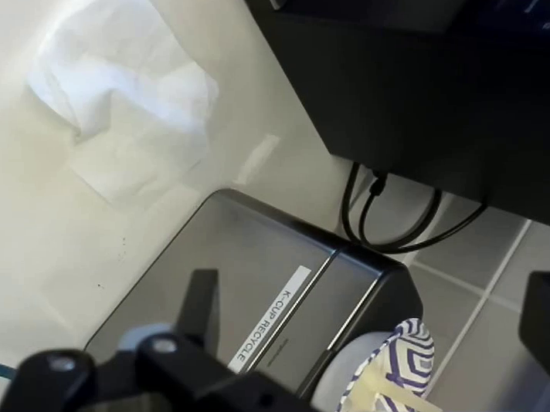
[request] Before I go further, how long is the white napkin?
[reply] 17.0 centimeters
